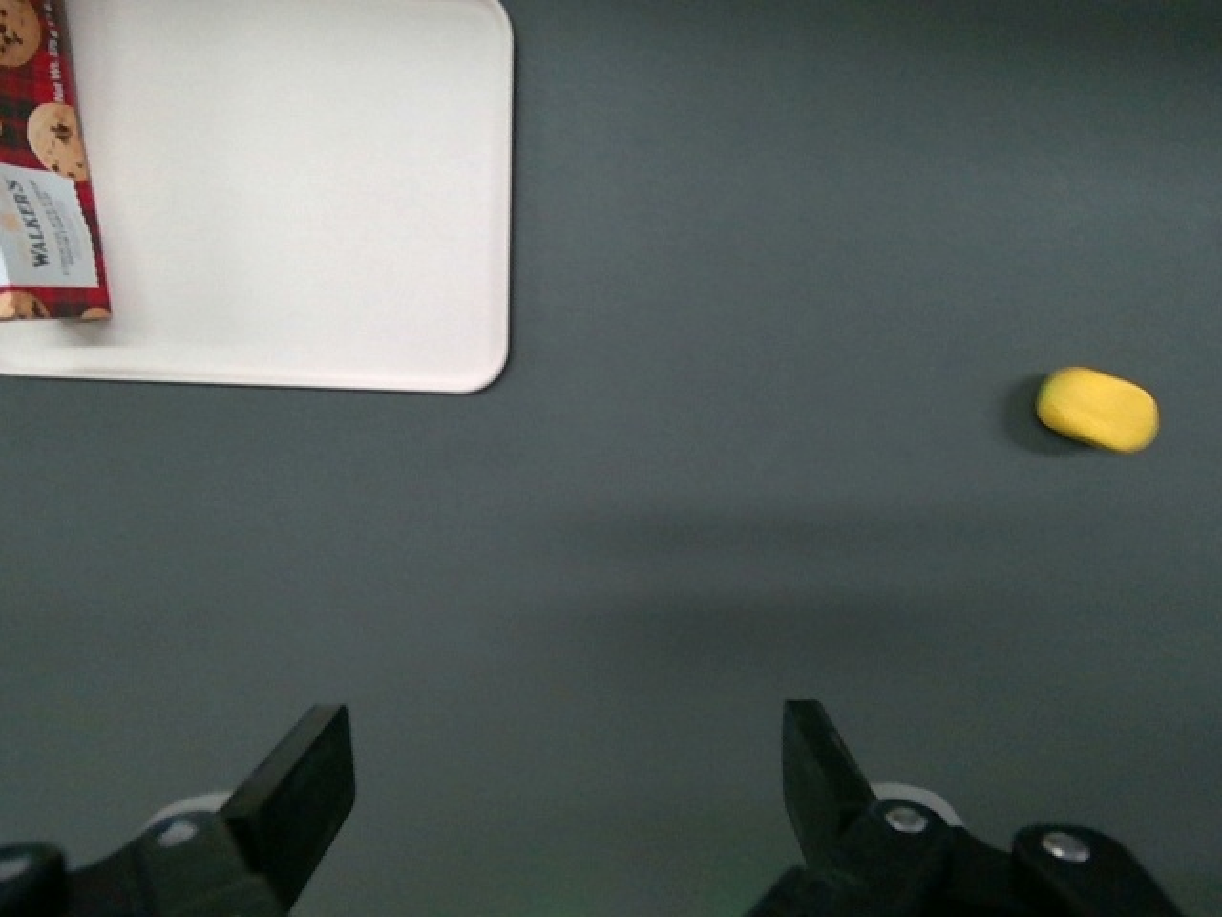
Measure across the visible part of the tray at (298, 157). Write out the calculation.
Physical size ≈ 28.6 cm
Edge pixels: (95, 188), (509, 197)
Apparent size = √((509 − 95)² + (197 − 188)²) = 414 px
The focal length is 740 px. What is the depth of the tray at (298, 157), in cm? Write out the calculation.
Depth = focal length × physical size ÷ apparent size = 740 × 28.6 ÷ 414 = 51.1 cm
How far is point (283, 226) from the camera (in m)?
0.520
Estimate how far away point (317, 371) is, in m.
0.540
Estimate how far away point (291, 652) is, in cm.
58.2
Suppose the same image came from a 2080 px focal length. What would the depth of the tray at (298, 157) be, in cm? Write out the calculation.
Depth = focal length × physical size ÷ apparent size = 2080 × 28.6 ÷ 414 = 143.7 cm
